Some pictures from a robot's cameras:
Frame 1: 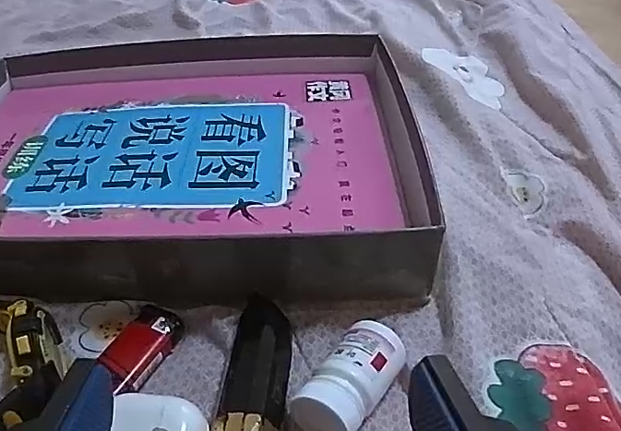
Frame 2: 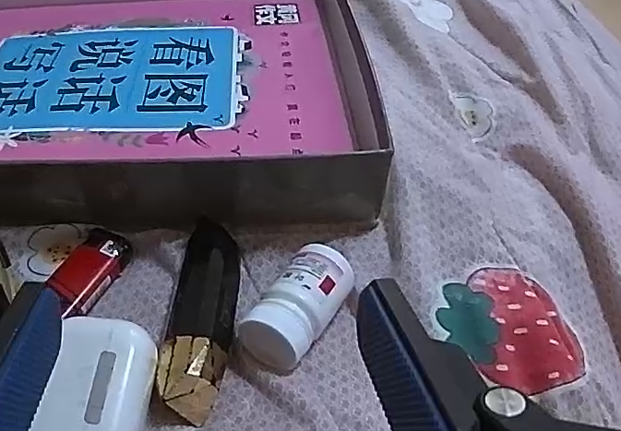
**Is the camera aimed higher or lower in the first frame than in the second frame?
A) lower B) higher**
B) higher

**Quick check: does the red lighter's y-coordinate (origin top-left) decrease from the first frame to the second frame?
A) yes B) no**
A) yes

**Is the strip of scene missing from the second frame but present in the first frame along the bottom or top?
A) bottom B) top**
B) top

